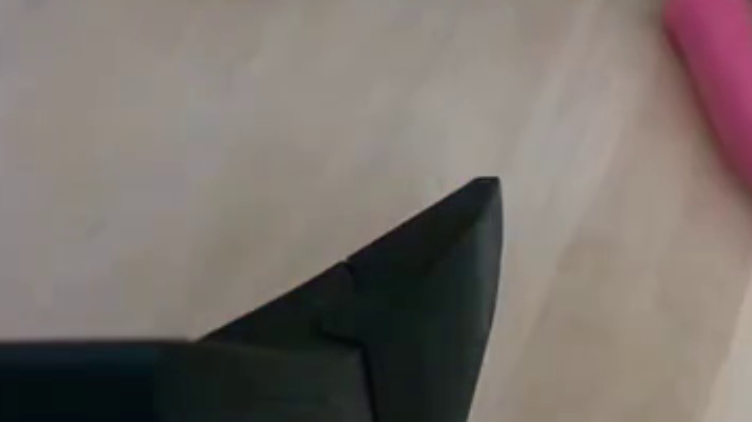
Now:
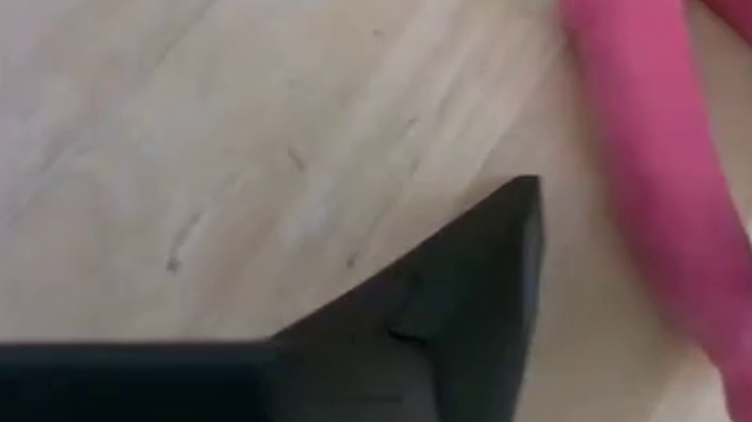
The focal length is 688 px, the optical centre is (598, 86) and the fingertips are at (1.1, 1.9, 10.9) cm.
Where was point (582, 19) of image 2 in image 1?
[676, 22]
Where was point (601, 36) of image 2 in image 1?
[691, 31]
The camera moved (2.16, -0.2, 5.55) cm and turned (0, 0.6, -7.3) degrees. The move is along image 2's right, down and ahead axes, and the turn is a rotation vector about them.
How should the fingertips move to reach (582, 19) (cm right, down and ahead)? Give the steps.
Same point in image 1: (676, 22)
Lens distortion: small
With the camera's turn undone = (676, 22) rotated by (0, -0.6, 7.3) degrees = (676, 32)
Shift in x = 676 - 582 = 94 px
Pixels from centre = 676 - 598 = 78 px
Depth = (focal length * move right - pixels from centre * move ahead) / shift = (688 * 2.16 - 78 * 5.55) / 94 = (1486.08 - 432.9) / 94 = 1053.18 / 94 = 11.2 cm
Right of the camera = (x - centre x) * depth / focal length = (582 - 598) * 11.2 / 688 = -0.3 cm
Down from the camera = (y - centre y) * depth / focal length = (19 - 86) * 11.2 / 688 = -1.1 cm
Offset = (right, down, depth) - fingertips = (-0.3, -1.1, 11.2) - (1.1, 1.9, 10.9) = (-1.4, -3.0, 0.3) cm
Between the fingers? no
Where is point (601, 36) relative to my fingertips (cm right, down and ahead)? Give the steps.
Same point in image 1: (691, 31)
Lens distortion: small
With the camera's turn undone = (691, 31) rotated by (0, -0.6, 7.3) degrees = (690, 43)
Shift in x = 690 - 601 = 89 px
Pixels from centre = 690 - 598 = 92 px
Depth = (focal length * move right - pixels from centre * move ahead) / shift = (688 * 2.16 - 92 * 5.55) / 89 = (1486.08 - 510.6) / 89 = 975.48 / 89 = 11.0 cm
Right of the camera = (x - centre x) * depth / focal length = (601 - 598) * 11.0 / 688 = 0.0 cm
Down from the camera = (y - centre y) * depth / focal length = (36 - 86) * 11.0 / 688 = -0.8 cm
Offset = (right, down, depth) - fingertips = (0.0, -0.8, 11.0) - (1.1, 1.9, 10.9) = (-1.1, -2.7, 0.1) cm
Between the fingers? no
